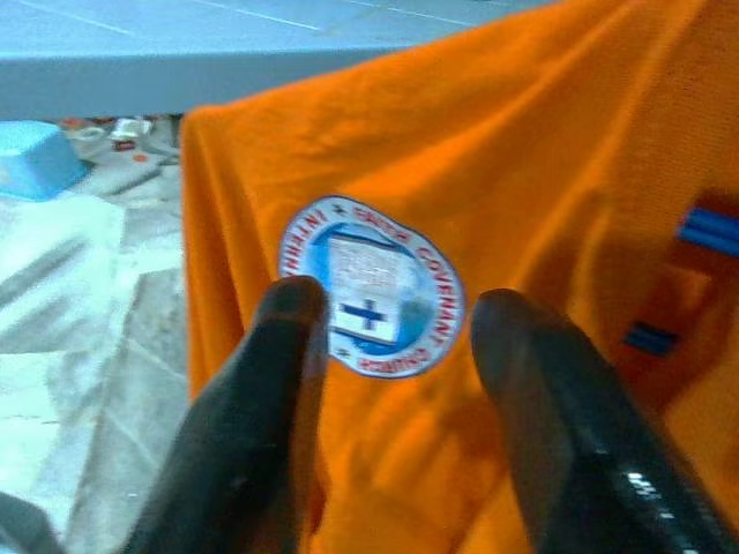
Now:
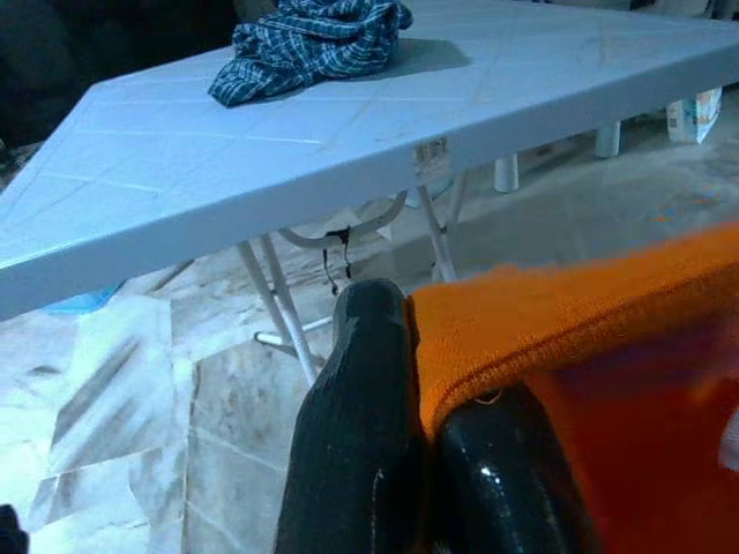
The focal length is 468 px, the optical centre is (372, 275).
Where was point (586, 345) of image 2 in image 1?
on the gripper
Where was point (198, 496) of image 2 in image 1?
[116, 405]
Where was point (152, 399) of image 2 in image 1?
[87, 302]
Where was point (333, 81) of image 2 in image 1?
out of view
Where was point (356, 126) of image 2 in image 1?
[358, 23]
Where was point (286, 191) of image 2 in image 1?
[269, 63]
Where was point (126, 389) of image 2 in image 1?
[61, 287]
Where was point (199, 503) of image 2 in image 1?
[116, 412]
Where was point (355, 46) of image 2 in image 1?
out of view
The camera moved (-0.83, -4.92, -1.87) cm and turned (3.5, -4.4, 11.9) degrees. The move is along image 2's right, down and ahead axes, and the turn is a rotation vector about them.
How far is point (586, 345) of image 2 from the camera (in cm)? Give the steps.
Match in image 1: it moves with the camera, so can't triangulate
Depth ~ 6.3 cm
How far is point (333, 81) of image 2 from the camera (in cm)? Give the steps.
Match in image 1: out of view, so can't triangulate
Depth ~ 55.6 cm
